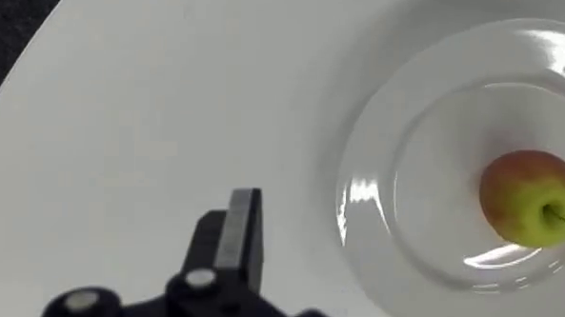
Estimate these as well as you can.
Quick one: the spot at (x=335, y=243) nearer the lens than the apple at (x=531, y=199)? Return a boolean.
Answer: False
Tell me the distance from the viewpoint to the spot at (x=365, y=292). Answer in centimeters. Roughly is fine.
Answer: 48 cm.
How far does the camera sit from the spot at (x=336, y=179) (centimeters)? Roughly is fine.
Answer: 46 cm.
I need to know: is the spot at (x=402, y=97) over 70 cm from the camera? Return a boolean.
Answer: False
